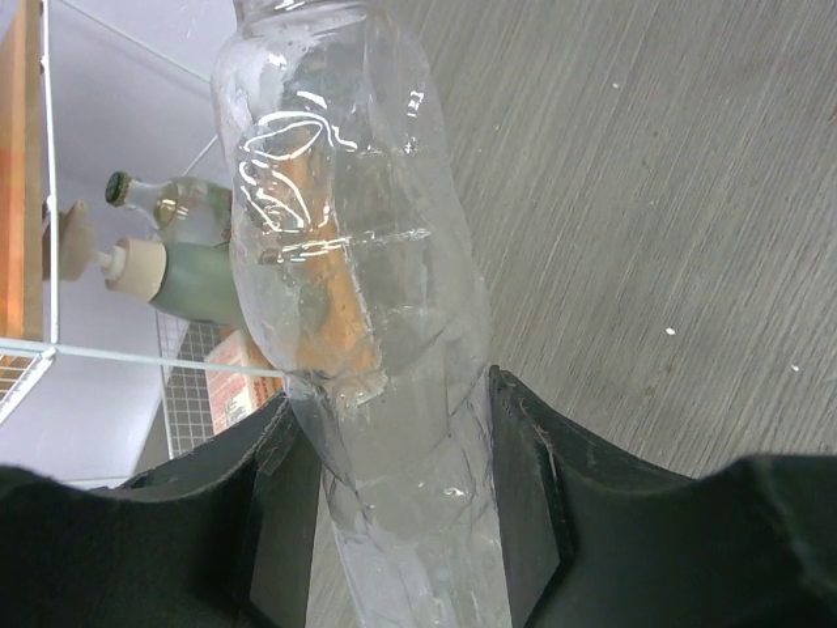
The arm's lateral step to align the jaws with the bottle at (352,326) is 10 mm to the left.
